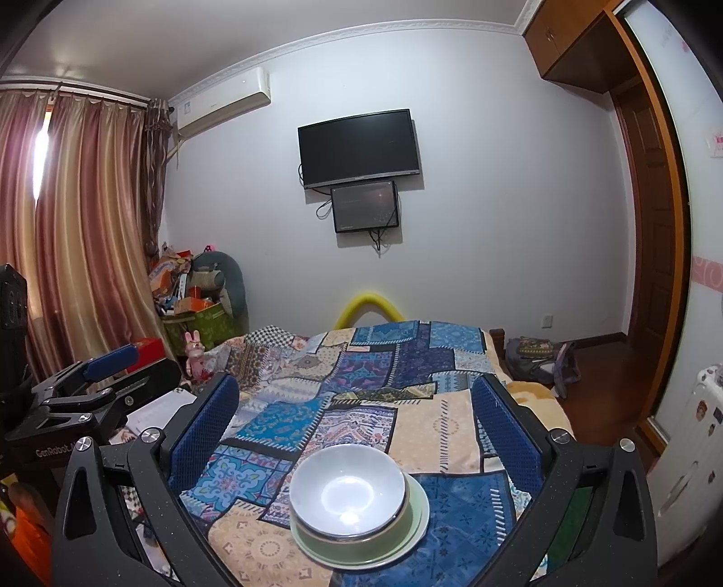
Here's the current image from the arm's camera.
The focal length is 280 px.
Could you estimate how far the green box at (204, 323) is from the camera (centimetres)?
162.1 centimetres
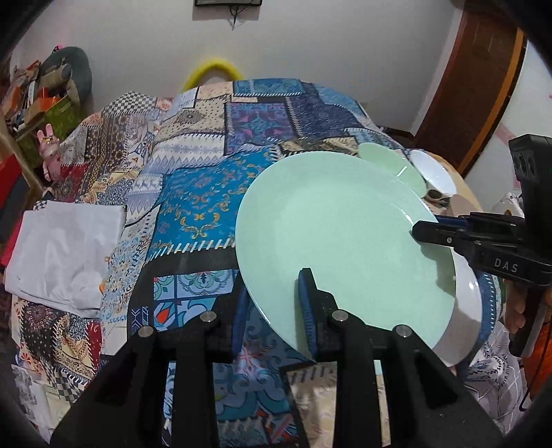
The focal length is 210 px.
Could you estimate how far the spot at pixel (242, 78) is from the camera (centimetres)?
120.8 centimetres
